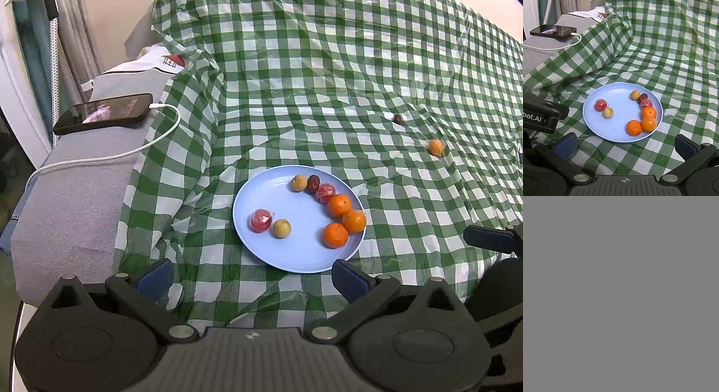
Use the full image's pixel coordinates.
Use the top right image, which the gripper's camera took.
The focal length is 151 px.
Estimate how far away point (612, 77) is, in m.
0.493
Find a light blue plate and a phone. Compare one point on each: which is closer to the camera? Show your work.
Light blue plate: at (615, 133), depth ~ 33.9 cm
Phone: at (554, 30), depth ~ 39.9 cm
Comparison: 33.9 < 39.9
Closer to the camera: light blue plate
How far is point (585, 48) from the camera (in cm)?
44.0
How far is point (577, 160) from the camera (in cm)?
28.4
